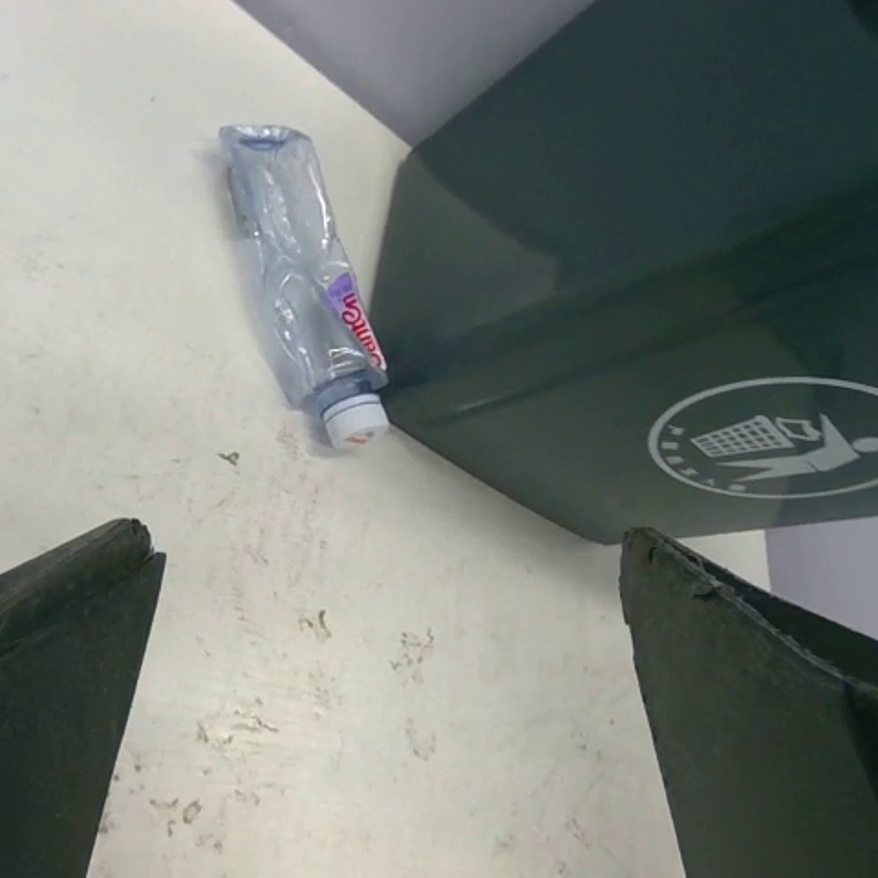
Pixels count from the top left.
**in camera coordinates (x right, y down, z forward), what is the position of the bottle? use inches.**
(-1.7, -1.9, 16.3)

